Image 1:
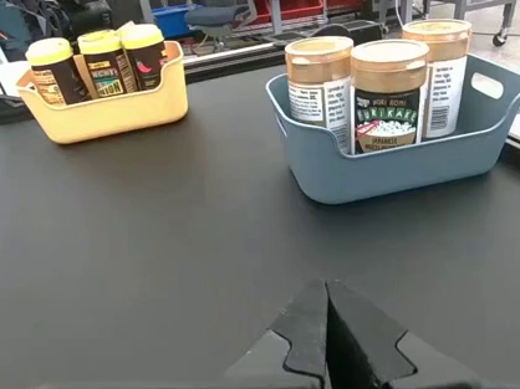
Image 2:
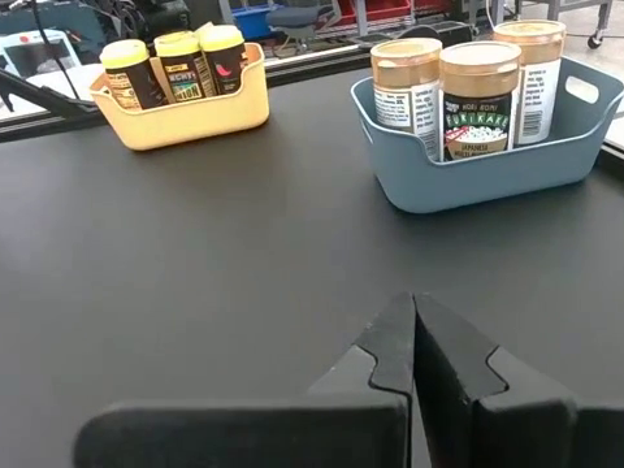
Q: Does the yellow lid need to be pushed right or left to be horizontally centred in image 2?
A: Right
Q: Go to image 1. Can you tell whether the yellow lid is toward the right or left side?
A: Left
